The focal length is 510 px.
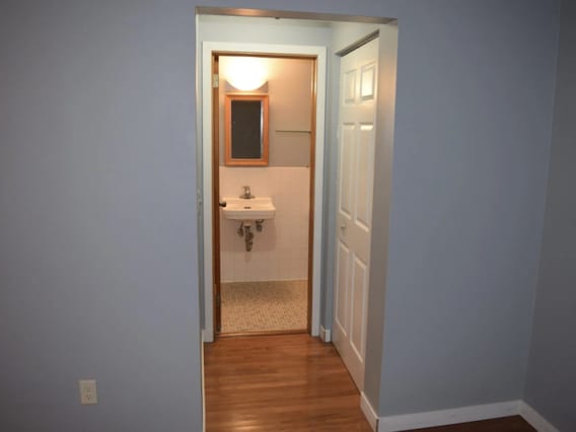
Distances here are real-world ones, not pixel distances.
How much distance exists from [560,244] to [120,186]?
6.92ft

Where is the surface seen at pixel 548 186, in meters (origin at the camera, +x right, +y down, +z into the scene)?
(1.32, -0.15, 2.59)

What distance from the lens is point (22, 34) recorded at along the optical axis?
2.11m

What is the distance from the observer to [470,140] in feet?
8.20

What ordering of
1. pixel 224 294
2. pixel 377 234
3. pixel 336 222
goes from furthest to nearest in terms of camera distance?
pixel 224 294
pixel 336 222
pixel 377 234

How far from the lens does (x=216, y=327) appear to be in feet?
12.7

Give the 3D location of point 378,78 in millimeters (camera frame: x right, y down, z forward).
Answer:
(460, -696, 2593)

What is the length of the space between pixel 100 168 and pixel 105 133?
154mm

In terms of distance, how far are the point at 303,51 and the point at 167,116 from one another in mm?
1536

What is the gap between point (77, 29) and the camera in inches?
83.6

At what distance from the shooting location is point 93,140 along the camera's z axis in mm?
2206

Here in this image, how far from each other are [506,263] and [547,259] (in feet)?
0.65

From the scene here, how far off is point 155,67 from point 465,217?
5.34ft

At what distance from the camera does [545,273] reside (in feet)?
8.59

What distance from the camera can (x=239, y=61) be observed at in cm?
462

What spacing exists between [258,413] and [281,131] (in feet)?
9.10

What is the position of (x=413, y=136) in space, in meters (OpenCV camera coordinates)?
(0.60, -0.38, 2.44)

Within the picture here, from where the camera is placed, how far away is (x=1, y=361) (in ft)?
7.59

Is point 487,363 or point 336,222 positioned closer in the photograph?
point 487,363

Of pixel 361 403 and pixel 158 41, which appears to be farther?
pixel 361 403

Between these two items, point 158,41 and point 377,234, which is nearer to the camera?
point 158,41

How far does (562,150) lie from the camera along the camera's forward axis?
2482mm

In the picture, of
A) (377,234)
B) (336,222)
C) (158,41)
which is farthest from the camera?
(336,222)
